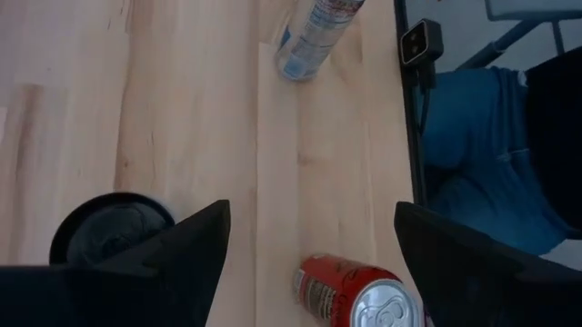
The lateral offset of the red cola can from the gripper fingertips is 3.0 centimetres to the right.
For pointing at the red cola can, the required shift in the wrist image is down.
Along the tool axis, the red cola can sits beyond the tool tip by 6.3 centimetres.
